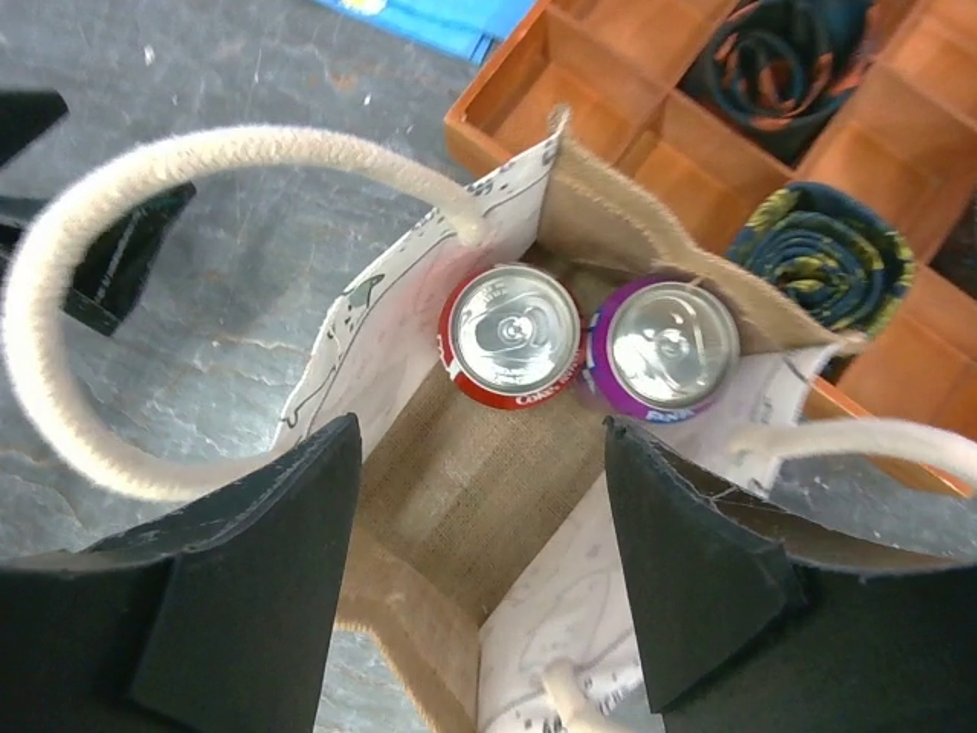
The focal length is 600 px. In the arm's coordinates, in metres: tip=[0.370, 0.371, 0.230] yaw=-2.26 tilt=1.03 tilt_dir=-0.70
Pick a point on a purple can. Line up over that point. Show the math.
Purple can: at (666, 345)
Spot straight below the gripper: (481, 447)
Error right in the picture ≈ 0.076 m
Error up in the picture ≈ 0.039 m
Picture right, in the arm's axes = (cos(yaw), sin(yaw)) = (cos(-2.26), sin(-2.26)) = (-0.636, -0.772)
Picture up, in the arm's axes = (-sin(yaw), cos(yaw)) = (0.772, -0.636)
Move = error right × picture right + error up × picture up = 0.076 × (-0.636, -0.772) + 0.039 × (0.772, -0.636) = (-0.018, -0.083) m
New position = tip + move = (0.370, 0.371) + (-0.018, -0.083) = (0.352, 0.288) m
Distance to move = √((-0.018)² + (-0.083)²) = 0.085 m
Lined up before moving (within 0.02 m)? 0.085 ≥ 0.02, so no
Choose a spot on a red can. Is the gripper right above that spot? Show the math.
Red can: at (512, 336)
Spot straight below the gripper: (481, 447)
Error right in the picture ≈ 0.013 m
Error up in the picture ≈ 0.043 m
Picture right, in the arm's axes = (cos(yaw), sin(yaw)) = (cos(-2.26), sin(-2.26)) = (-0.636, -0.772)
Picture up, in the arm's axes = (-sin(yaw), cos(yaw)) = (0.772, -0.636)
Move = error right × picture right + error up × picture up = 0.013 × (-0.636, -0.772) + 0.043 × (0.772, -0.636) = (0.025, -0.037) m
New position = tip + move = (0.370, 0.371) + (0.025, -0.037) = (0.395, 0.334) m
Distance to move = √(0.025² + (-0.037)²) = 0.045 m
Lined up (within 0.02 m)? 0.045 ≥ 0.02, so no
